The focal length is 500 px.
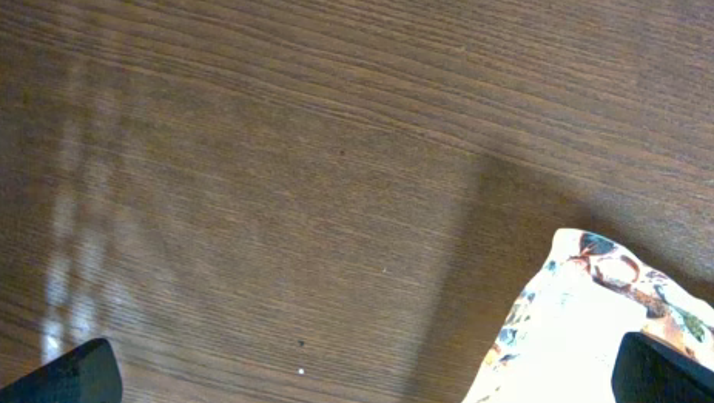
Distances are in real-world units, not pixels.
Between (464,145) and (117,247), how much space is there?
19.4cm

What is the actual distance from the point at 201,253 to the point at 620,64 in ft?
0.775

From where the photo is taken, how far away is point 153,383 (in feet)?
0.952

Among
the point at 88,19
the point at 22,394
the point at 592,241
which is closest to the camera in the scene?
the point at 22,394

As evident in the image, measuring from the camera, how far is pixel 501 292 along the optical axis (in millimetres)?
265

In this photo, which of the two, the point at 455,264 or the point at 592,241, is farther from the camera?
the point at 455,264

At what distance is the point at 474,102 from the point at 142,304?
20.9 centimetres

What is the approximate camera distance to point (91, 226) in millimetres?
275

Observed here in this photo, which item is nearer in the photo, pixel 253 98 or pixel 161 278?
pixel 253 98

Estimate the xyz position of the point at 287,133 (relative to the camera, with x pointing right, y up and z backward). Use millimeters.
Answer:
(-35, 35, -257)

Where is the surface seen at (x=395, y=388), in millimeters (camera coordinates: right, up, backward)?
(22, -103, -279)

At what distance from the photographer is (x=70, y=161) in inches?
10.59

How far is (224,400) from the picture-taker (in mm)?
289

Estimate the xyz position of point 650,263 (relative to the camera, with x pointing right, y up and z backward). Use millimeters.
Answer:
(152, -32, -256)

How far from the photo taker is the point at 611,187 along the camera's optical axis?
250 millimetres

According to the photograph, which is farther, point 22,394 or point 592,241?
point 592,241

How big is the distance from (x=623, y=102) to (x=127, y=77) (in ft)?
0.826

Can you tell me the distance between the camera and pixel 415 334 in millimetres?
273

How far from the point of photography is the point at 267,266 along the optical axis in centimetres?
27.2

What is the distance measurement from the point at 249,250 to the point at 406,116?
10.9 centimetres

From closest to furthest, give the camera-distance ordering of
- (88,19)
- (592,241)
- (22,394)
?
(22,394) → (592,241) → (88,19)

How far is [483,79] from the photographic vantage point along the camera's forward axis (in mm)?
245

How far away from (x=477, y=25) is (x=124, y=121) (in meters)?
0.187
